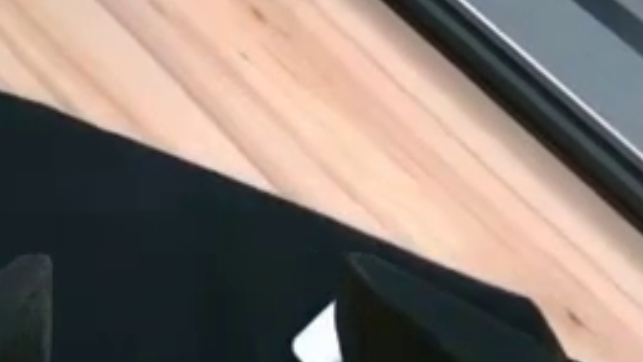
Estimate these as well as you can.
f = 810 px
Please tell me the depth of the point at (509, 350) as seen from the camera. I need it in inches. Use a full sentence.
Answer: The point at (509, 350) is at a depth of 3.3 in.
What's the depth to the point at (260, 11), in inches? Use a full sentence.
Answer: In this image, the depth of the point at (260, 11) is roughly 18.1 in.
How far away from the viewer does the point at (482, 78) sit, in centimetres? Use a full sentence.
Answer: The estimated depth of the point at (482, 78) from the camera is 47.5 cm.
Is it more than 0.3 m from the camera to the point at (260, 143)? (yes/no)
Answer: Yes
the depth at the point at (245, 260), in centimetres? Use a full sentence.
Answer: From the lens, the point at (245, 260) is about 39.2 cm away.
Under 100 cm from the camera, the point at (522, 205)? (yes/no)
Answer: Yes
